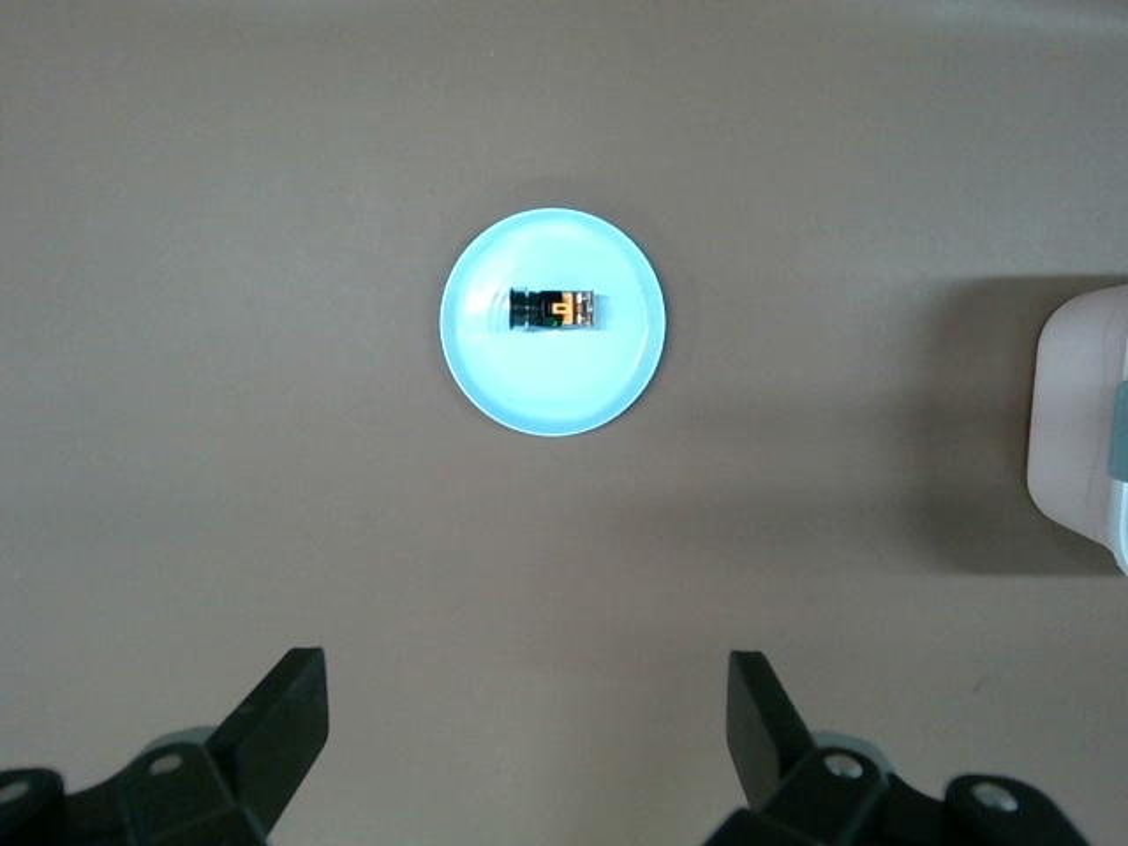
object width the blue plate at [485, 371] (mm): 187
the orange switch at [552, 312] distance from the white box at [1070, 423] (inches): 15.9
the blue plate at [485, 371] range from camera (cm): 57.9
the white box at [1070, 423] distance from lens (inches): 20.1
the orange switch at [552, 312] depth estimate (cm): 54.5
